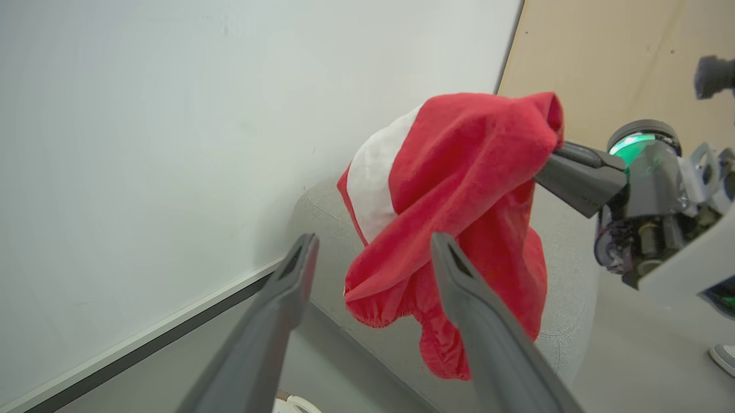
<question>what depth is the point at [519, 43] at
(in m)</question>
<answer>1.252 m</answer>
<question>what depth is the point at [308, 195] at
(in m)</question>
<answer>0.590 m</answer>
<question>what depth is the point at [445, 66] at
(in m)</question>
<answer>1.065 m</answer>
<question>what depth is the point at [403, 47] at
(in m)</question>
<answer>0.832 m</answer>
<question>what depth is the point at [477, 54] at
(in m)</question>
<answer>1.250 m</answer>
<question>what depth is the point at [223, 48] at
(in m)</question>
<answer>0.470 m</answer>
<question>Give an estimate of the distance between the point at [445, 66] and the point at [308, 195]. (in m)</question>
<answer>0.830 m</answer>
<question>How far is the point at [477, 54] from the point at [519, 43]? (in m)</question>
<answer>0.207 m</answer>
